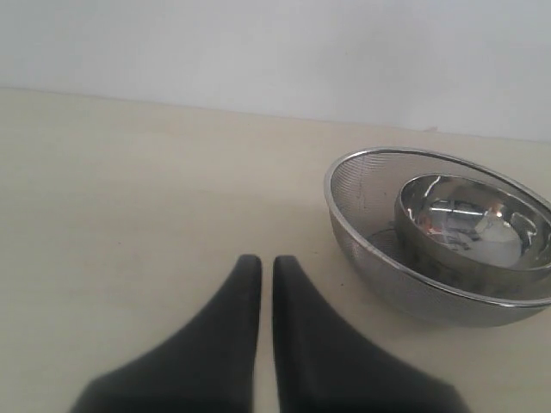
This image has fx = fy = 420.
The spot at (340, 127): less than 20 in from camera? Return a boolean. false
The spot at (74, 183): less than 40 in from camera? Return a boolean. true
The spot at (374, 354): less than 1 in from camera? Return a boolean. false
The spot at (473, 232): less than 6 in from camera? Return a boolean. false
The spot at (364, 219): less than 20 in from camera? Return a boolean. true
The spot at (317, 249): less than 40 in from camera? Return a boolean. true
